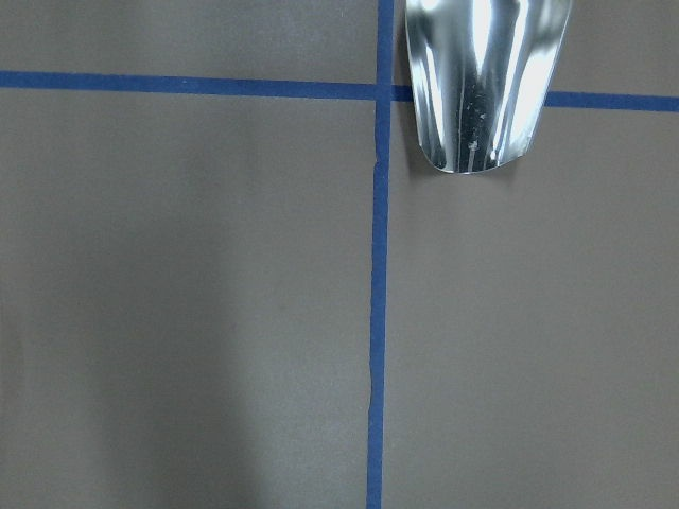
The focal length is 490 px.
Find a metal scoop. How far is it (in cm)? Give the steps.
Pixel: (489, 133)
Opposite edges: (413, 86), (547, 86)
Size in pixels = 547 - 413 = 134 px
Physical size: about 8.0 cm
Depth = focal length * physical size / size in pixels = 490 * 8.0 / 134 = 29.3 cm
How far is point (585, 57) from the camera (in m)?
0.322
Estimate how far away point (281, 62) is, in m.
0.306
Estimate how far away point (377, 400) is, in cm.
32.5
